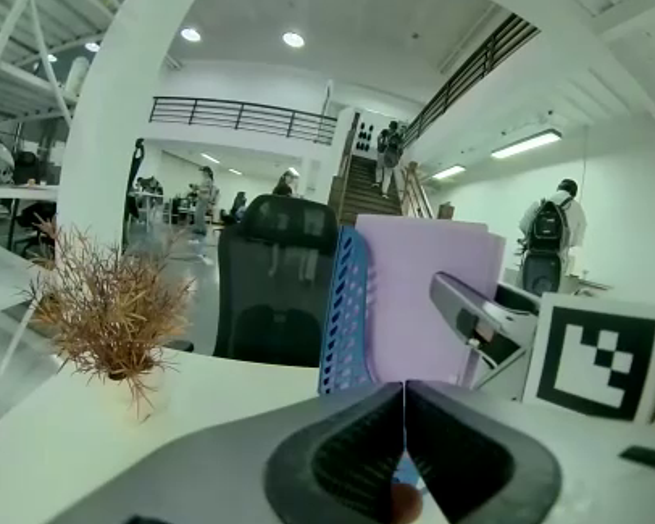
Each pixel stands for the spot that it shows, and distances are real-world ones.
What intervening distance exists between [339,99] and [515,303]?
28.625 ft

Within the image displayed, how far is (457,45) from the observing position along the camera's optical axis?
4.183 m

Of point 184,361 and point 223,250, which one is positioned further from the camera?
point 223,250

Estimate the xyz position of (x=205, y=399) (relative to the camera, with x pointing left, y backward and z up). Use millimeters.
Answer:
(226, -402, -235)

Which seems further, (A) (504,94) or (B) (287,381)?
(A) (504,94)

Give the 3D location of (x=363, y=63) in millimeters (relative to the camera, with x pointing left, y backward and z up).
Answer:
(-655, -5550, 5399)

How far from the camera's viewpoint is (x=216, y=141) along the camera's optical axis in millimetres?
6231

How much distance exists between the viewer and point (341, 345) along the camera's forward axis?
35.8cm

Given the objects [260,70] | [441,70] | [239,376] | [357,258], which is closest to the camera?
[357,258]

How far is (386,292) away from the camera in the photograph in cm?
29.3

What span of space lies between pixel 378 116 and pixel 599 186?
23.789 feet

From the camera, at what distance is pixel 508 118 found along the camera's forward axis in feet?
7.291

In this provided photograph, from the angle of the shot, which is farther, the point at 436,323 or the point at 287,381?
the point at 287,381

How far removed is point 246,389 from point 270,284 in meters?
0.508

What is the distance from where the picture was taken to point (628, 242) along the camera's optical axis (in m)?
1.135

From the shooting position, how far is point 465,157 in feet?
12.703

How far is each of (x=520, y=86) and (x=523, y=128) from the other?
3.538 ft

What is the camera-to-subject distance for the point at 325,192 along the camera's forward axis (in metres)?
2.777

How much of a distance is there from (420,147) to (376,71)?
3.372 m

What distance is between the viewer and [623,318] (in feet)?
0.188

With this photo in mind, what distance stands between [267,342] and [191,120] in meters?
7.516

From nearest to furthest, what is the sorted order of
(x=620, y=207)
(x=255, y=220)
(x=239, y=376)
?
(x=239, y=376), (x=255, y=220), (x=620, y=207)

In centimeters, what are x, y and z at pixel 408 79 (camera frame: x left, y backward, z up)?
(-198.0, -565.5, 520.6)
